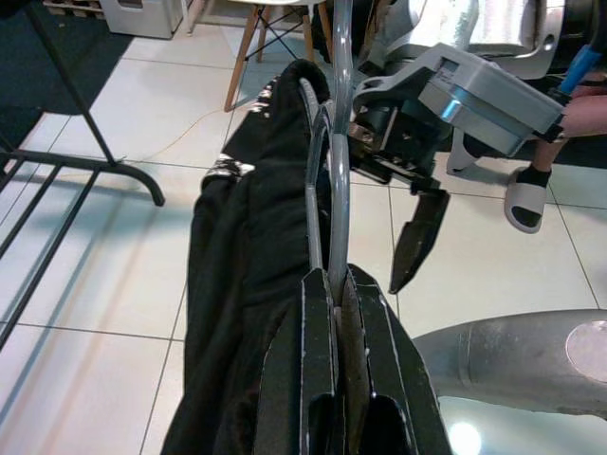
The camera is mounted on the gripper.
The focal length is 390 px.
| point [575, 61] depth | 201 mm |
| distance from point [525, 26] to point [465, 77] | 121 mm |
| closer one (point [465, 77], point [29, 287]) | point [465, 77] |
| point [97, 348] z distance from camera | 896 mm |
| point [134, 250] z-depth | 1056 mm |
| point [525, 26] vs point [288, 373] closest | point [288, 373] |
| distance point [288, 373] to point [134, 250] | 1093 mm |
